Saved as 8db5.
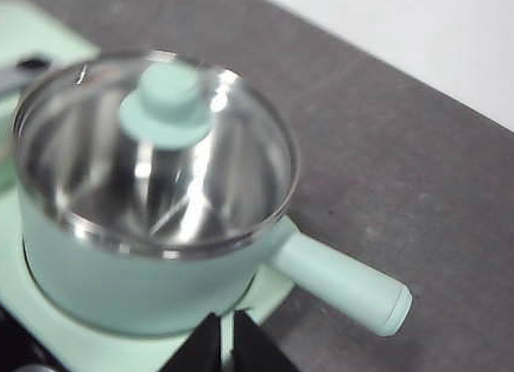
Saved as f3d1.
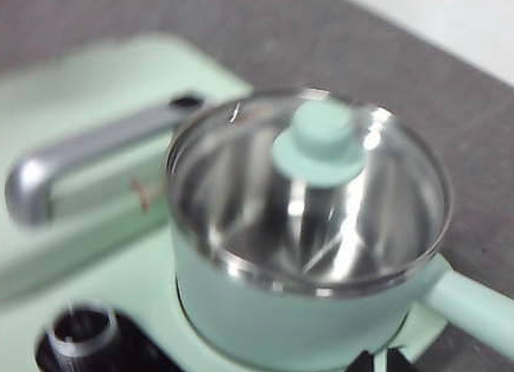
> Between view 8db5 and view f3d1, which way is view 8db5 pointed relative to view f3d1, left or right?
right
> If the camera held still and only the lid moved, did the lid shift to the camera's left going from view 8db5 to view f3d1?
no
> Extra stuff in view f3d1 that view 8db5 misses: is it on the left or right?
left
